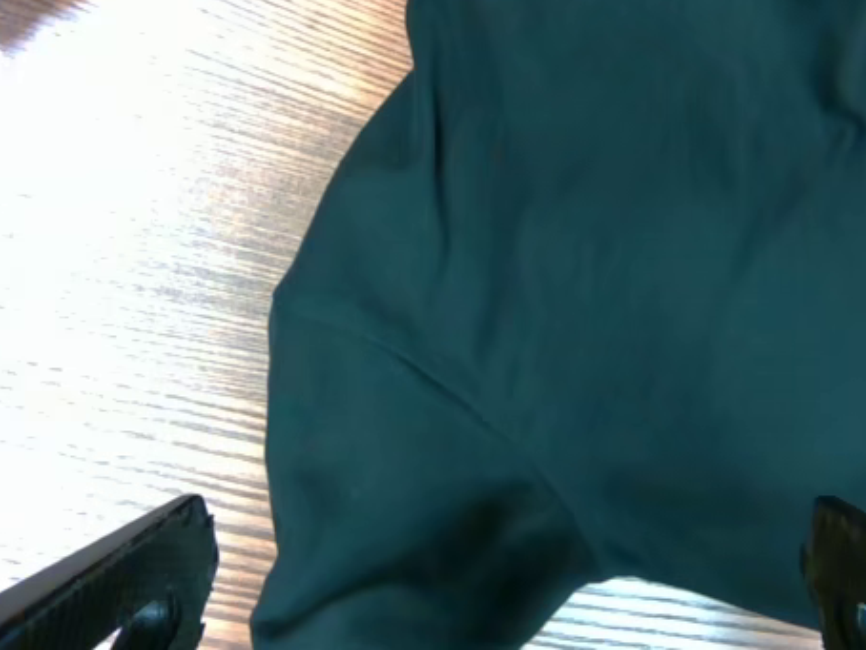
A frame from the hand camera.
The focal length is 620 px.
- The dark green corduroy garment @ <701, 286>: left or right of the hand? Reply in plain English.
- right
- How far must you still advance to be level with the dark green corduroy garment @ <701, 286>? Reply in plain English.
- 192 millimeters in the pointing direction.
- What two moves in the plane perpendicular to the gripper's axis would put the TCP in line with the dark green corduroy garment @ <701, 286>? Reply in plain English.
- It's 87 millimeters right and 45 millimeters down.
